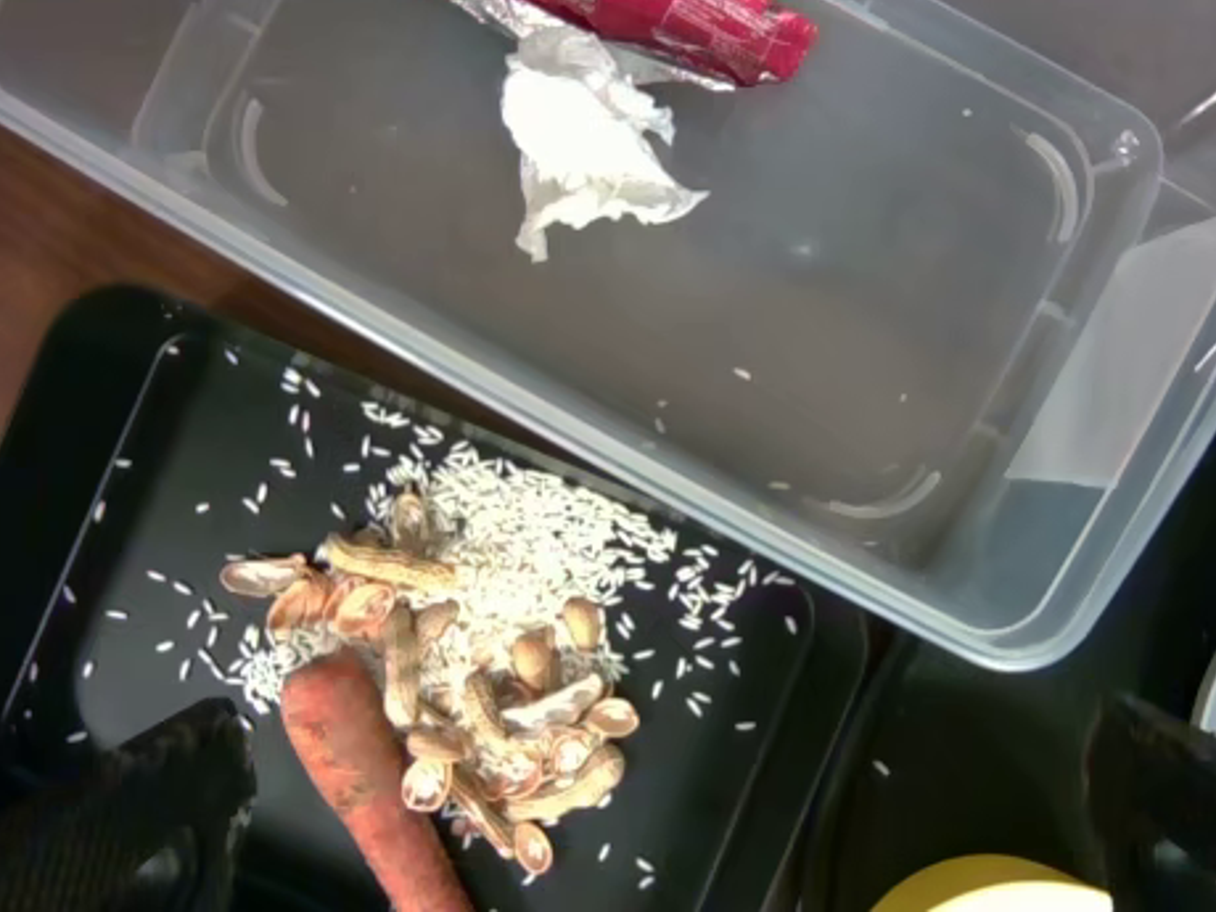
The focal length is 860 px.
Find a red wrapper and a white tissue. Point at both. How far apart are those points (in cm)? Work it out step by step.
Red wrapper: pixel (675, 9), depth ~ 29.5 cm
White tissue: pixel (580, 114), depth ~ 25.9 cm
Difference across the image ~ 5.8 cm
Depth difference = 29.5 - 25.9 = 3.6 cm
Straight-line distance = sqrt(difference across the image**2 + depth difference**2) = sqrt(5.8**2 + 3.6**2) = 6.8 cm
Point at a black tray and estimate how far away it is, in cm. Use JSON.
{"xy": [152, 426], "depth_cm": 30.3}
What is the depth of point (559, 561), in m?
0.296
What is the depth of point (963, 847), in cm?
28.8
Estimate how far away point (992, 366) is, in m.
0.295
